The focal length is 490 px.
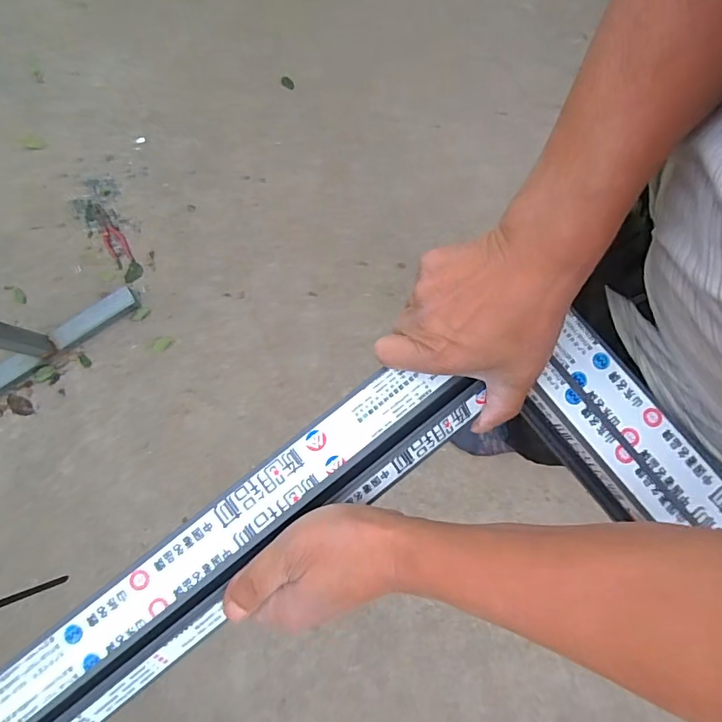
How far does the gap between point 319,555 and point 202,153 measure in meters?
1.39

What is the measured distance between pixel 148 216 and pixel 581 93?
134.9cm

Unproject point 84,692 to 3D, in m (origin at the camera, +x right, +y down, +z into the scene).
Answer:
(-0.185, 0.221, 0.326)

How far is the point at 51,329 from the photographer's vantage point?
51.13 inches

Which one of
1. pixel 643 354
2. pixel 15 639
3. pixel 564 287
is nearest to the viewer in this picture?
pixel 564 287

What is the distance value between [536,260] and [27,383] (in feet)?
4.51

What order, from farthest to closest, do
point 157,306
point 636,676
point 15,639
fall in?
point 157,306 → point 15,639 → point 636,676

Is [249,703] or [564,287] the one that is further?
[249,703]

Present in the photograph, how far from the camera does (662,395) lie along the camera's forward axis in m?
0.38

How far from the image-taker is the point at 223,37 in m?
1.51

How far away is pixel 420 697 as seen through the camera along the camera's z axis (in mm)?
1178

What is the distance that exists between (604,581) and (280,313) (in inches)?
45.85

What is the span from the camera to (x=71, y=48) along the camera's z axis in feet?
4.77

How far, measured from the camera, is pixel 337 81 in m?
1.48

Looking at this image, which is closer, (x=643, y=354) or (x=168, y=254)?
(x=643, y=354)

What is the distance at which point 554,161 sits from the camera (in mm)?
279

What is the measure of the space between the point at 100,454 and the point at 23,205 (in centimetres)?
72.2

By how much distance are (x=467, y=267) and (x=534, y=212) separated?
2.07 inches

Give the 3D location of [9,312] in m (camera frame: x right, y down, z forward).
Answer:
(-0.926, -0.128, 1.289)

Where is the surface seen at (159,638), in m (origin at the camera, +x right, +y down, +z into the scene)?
(-0.138, 0.190, 0.334)

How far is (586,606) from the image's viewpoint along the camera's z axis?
25.1 centimetres

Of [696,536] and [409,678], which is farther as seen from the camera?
[409,678]

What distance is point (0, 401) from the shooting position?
49.30 inches
